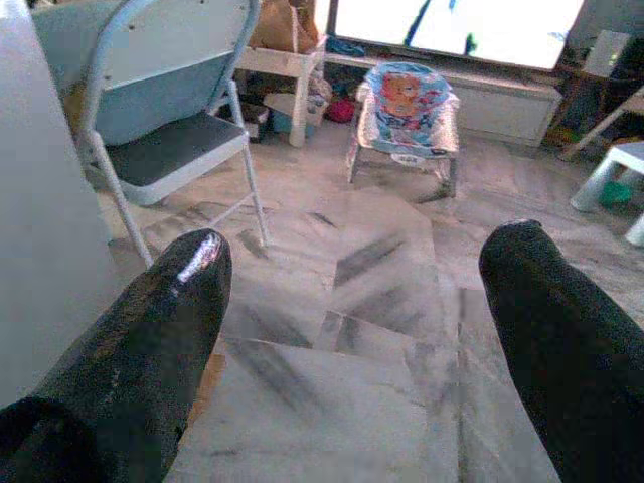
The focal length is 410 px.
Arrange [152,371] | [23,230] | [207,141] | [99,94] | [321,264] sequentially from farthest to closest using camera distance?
[321,264]
[207,141]
[99,94]
[23,230]
[152,371]

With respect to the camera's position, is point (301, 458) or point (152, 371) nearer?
point (152, 371)

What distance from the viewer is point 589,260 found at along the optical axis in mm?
1452

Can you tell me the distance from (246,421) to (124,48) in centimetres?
75.0

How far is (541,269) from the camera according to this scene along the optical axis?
8.1cm

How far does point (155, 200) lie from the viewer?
831mm

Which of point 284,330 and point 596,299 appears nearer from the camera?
point 596,299

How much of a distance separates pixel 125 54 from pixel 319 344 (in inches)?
29.70

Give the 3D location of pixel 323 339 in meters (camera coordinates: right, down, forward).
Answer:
(0.006, 0.260, 1.052)

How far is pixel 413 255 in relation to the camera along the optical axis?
135.8 cm

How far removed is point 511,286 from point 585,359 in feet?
0.07

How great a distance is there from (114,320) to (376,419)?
939mm

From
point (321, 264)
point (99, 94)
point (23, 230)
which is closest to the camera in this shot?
point (23, 230)

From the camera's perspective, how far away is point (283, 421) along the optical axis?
2.890ft

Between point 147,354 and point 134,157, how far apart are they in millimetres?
911

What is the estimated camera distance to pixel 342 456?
83.9 centimetres

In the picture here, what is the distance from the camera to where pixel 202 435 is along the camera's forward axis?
0.84m

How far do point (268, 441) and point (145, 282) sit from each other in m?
0.88

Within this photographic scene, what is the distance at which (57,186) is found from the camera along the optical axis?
1.803 feet

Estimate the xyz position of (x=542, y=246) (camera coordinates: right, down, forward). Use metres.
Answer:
(0.049, 0.001, 0.089)

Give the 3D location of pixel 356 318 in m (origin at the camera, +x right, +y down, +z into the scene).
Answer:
(0.098, 0.218, 1.119)

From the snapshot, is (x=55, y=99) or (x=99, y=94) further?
(x=99, y=94)

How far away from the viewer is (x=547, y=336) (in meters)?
0.07
